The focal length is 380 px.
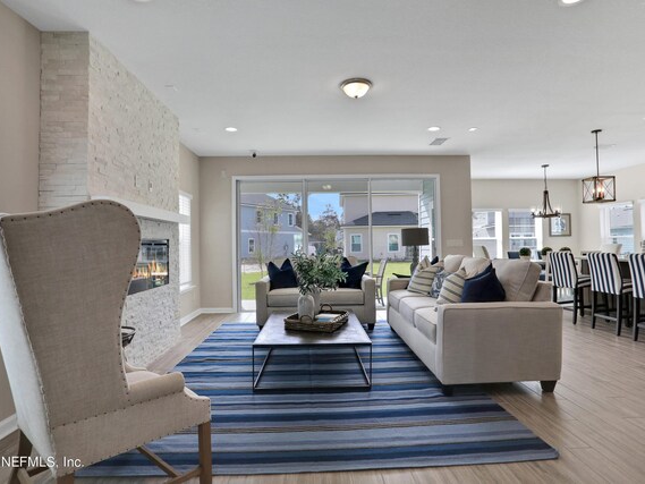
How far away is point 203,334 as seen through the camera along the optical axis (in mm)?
4925

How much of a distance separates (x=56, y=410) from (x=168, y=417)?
40 cm

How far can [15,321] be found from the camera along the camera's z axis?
4.04 ft

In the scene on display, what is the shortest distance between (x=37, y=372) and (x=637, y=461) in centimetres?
283

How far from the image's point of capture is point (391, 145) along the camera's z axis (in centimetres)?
617

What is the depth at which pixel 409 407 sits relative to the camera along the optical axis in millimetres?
2669

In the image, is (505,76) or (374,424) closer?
(374,424)

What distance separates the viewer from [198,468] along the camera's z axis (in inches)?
62.1

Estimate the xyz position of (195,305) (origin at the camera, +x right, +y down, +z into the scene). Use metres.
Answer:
(-2.12, 1.06, 6.26)

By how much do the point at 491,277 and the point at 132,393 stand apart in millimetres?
2710

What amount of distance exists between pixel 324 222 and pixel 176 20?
444 centimetres

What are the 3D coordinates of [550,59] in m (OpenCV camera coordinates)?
(2.02, -1.62, 3.36)

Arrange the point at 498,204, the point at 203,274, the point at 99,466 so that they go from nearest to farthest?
the point at 99,466 < the point at 203,274 < the point at 498,204

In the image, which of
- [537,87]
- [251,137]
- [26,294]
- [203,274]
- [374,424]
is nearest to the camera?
[26,294]

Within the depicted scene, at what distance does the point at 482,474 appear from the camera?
75.7 inches

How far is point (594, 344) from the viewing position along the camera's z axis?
4300mm

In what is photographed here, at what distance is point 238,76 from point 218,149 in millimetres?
2752

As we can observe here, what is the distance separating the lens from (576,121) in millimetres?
5096

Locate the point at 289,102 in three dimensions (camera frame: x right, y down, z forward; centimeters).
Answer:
(-37, -158, 427)

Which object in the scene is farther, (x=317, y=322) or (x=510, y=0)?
(x=317, y=322)

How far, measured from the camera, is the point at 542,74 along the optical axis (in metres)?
3.64

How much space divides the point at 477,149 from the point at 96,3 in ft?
18.9
